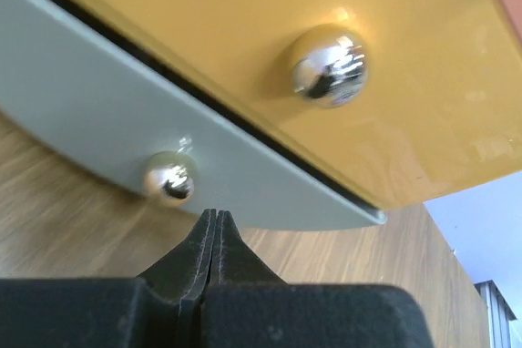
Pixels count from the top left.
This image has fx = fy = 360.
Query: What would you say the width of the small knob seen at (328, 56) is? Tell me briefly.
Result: Something like 0.8 inches.
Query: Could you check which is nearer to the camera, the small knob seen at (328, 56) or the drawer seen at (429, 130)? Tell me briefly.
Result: The small knob, by the look of it.
